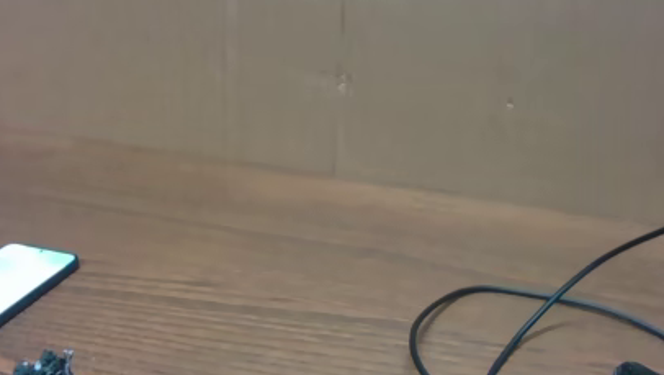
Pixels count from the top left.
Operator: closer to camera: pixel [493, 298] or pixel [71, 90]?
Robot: Pixel [493, 298]
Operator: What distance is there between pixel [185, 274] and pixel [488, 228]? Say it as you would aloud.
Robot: Three hundred three millimetres
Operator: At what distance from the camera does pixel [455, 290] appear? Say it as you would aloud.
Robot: Four hundred forty-six millimetres
